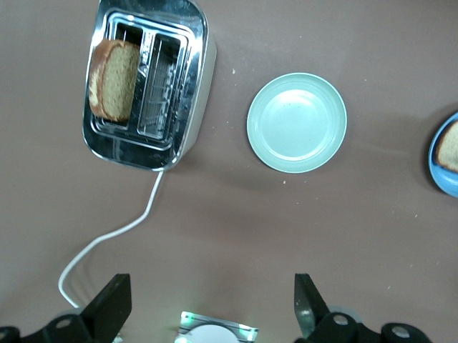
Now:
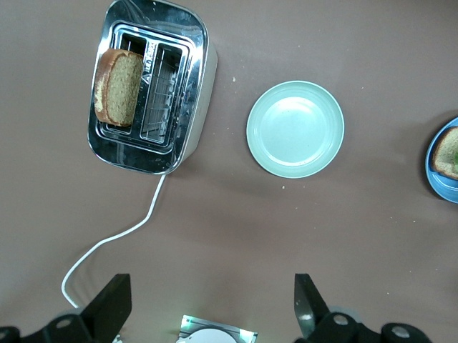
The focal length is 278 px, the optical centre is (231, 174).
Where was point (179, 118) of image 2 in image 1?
[178, 113]
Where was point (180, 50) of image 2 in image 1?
[179, 40]
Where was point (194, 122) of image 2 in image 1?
[193, 116]
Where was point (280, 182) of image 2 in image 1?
[281, 177]
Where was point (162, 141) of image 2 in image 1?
[160, 136]
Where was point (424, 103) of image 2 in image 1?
[428, 96]
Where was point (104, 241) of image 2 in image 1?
[102, 238]
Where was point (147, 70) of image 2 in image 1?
[144, 62]
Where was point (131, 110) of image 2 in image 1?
[127, 104]
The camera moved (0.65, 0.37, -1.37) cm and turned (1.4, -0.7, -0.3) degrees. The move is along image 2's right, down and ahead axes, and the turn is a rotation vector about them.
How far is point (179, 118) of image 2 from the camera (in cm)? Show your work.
Match in image 1: (178, 113)
Lens distortion: small
With the camera's turn undone = (178, 113) rotated by (-1.4, 0.7, 0.3) degrees = (182, 120)
Shift in x = 182 - 179 = 3 px, too small to triangulate
Estimated depth ≈ 40.7 cm
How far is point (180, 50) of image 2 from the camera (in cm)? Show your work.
Match in image 1: (179, 40)
Lens distortion: small
With the camera's turn undone = (179, 40) rotated by (-1.4, 0.7, 0.3) degrees = (184, 48)
Shift in x = 184 - 180 = 4 px, too small to triangulate
Estimated depth ≈ 38.9 cm
